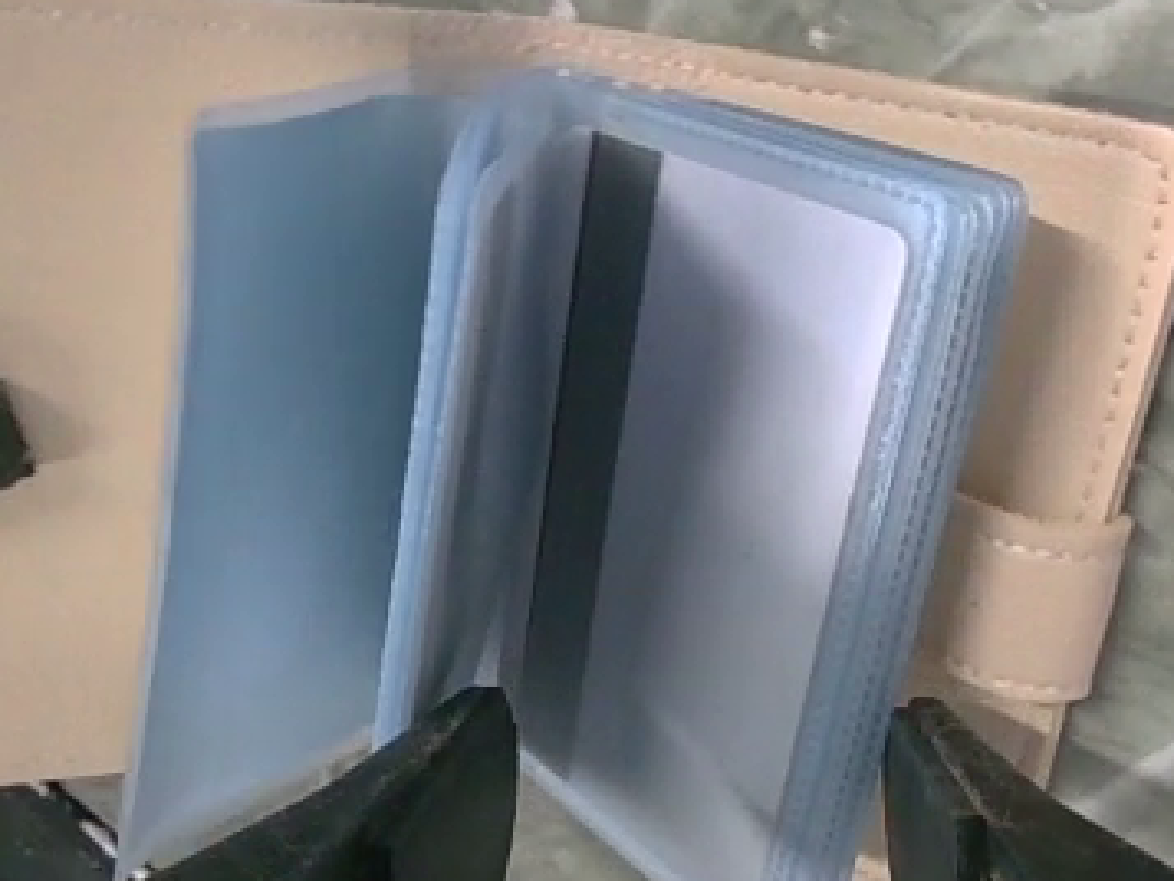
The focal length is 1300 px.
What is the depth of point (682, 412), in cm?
14.1
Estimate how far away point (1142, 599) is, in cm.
15.0
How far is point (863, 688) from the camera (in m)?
0.14
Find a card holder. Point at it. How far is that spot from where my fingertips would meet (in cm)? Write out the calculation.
Where the fingertips would meet: pixel (721, 705), depth ≈ 14.9 cm
Card holder: pixel (580, 379), depth ≈ 14.9 cm
Forward = object depth - fingertip depth = 14.9 - 14.9 = 0.0 cm
Right of the fingertips ≈ -1.6 cm
Down from the fingertips ≈ -3.8 cm
Total distance = sqrt(forward^2 + right^2 + down^2) = sqrt(0.0^2 + (-1.6)^2 + (-3.8)^2) = 4.1 cm
